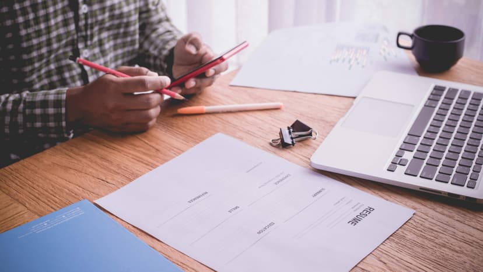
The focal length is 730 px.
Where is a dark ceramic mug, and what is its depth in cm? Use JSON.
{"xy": [435, 46], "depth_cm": 105.9}
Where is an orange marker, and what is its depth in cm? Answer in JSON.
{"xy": [228, 108], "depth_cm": 102.1}
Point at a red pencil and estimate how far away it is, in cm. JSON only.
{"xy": [120, 75], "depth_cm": 101.3}
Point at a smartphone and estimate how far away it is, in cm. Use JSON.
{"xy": [208, 65], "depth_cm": 103.7}
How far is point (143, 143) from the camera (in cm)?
96.0
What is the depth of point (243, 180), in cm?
87.4
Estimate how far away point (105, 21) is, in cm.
122.0
